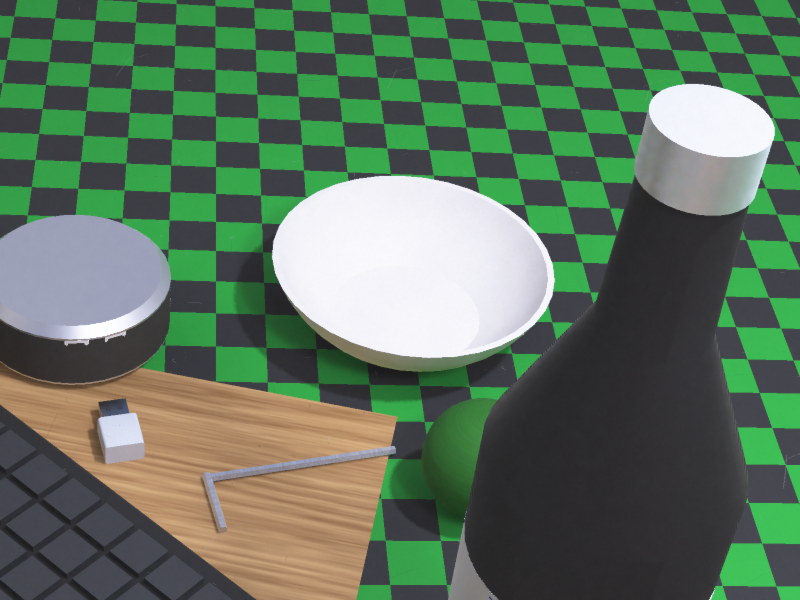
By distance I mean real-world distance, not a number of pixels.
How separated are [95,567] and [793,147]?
495mm

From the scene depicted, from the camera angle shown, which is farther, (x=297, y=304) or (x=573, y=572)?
(x=297, y=304)

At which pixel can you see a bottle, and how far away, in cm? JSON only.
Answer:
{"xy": [631, 392], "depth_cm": 41.5}

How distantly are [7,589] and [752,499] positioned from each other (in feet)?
1.045

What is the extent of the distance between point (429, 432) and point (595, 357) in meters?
0.257

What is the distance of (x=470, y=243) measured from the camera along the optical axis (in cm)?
79.7

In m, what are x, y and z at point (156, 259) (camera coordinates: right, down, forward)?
(-0.110, -0.018, 0.733)

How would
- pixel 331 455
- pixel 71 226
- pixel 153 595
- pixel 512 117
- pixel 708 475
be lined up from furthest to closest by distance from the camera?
pixel 512 117, pixel 71 226, pixel 331 455, pixel 153 595, pixel 708 475

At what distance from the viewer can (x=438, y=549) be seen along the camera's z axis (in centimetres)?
66.9

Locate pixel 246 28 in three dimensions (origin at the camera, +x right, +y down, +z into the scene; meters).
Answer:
(-0.090, -0.160, 0.956)

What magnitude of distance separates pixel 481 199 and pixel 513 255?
3.3 centimetres

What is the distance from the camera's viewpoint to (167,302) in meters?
0.727

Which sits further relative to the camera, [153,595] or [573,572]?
[153,595]

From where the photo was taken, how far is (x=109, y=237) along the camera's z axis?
741 mm

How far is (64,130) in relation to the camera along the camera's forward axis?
2.820ft

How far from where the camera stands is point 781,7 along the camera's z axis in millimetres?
1048

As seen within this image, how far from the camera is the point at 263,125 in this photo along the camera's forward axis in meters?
0.884

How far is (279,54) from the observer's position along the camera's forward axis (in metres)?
0.939

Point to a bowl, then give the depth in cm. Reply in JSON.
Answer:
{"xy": [412, 271], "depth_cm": 79.7}
